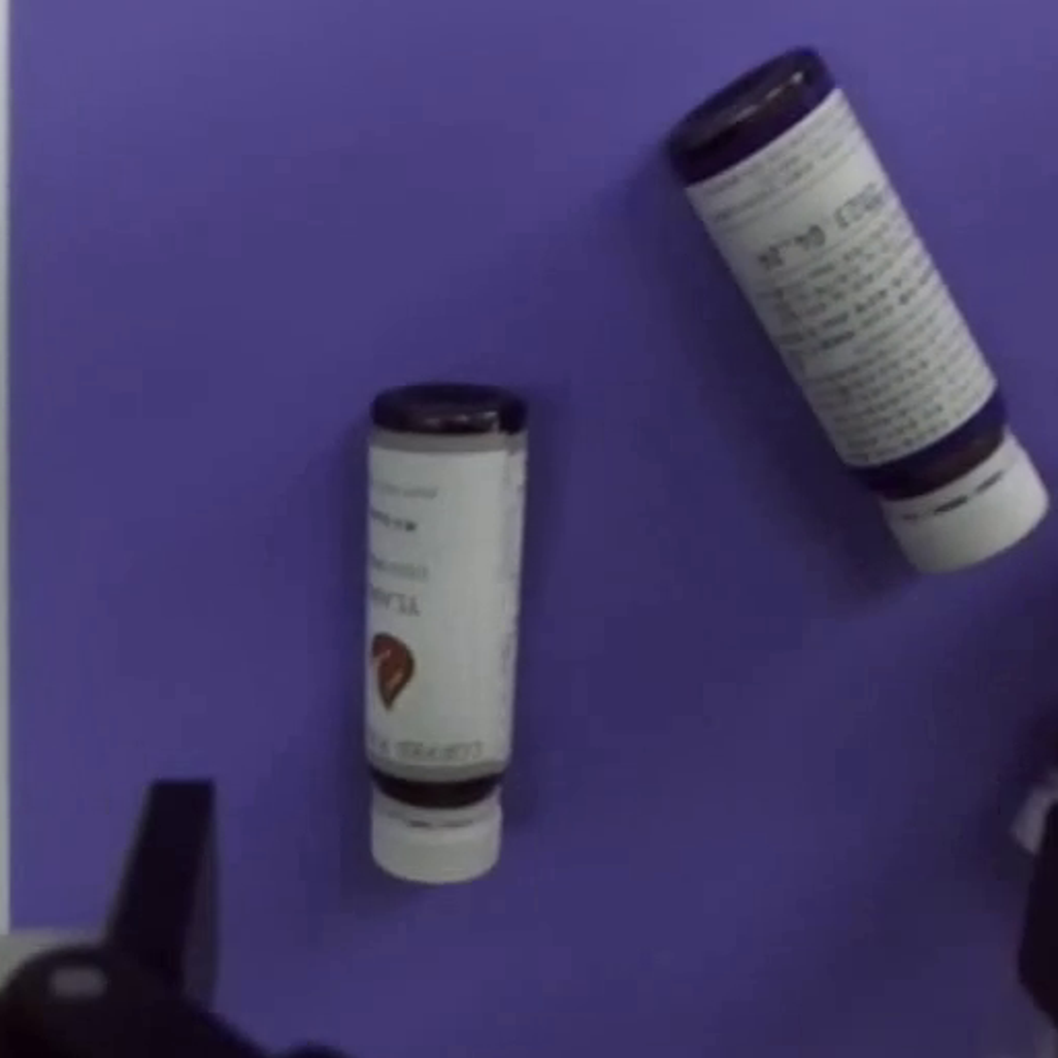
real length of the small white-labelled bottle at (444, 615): 3 inches
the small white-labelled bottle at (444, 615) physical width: 1 inch
